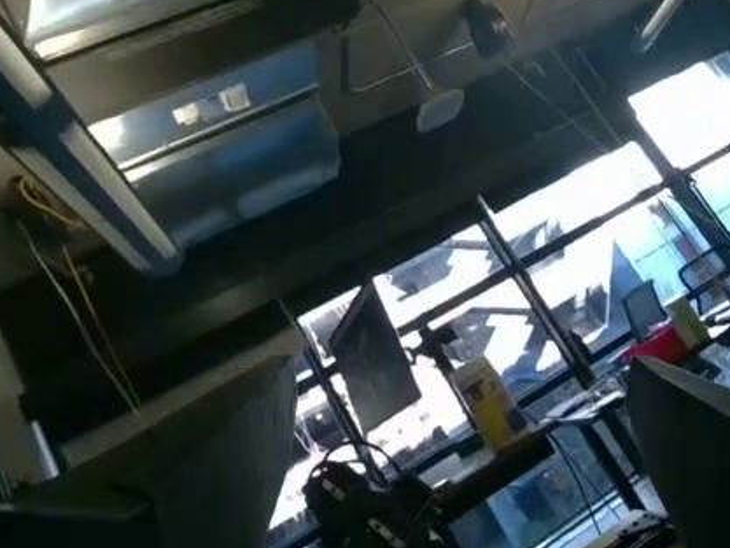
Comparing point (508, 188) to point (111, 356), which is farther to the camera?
point (508, 188)

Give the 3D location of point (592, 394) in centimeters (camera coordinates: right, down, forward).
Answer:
(133.1, 70.6, 318.8)

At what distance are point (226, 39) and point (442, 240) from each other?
1893 millimetres

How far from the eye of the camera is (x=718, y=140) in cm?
363.0

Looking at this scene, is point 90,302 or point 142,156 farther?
point 90,302

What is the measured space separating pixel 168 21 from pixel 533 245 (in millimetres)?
2476

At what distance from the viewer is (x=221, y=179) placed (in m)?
2.966

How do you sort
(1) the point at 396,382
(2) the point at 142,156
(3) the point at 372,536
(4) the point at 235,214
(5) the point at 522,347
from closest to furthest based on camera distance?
(3) the point at 372,536
(1) the point at 396,382
(2) the point at 142,156
(4) the point at 235,214
(5) the point at 522,347

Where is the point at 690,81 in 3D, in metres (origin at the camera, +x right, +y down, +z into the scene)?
(2.241, -1.327, 3.705)

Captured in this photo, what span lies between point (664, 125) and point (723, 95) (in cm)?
49.2

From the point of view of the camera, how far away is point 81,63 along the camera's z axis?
2.025m

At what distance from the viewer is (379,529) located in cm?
57.3

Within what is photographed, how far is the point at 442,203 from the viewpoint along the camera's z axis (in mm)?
3481

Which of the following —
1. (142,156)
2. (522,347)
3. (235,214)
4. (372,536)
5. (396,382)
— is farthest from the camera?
(522,347)

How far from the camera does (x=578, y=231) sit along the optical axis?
3626 millimetres

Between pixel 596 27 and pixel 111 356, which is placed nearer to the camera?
pixel 111 356

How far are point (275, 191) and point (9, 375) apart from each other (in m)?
1.711

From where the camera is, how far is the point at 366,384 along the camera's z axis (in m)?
1.772

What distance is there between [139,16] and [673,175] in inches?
128.48

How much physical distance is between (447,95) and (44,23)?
2.079 metres

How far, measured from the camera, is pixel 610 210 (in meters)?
3.633

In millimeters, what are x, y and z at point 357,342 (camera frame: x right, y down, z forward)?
(-18, 217, 1806)

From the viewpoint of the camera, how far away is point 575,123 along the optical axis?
359.8 cm
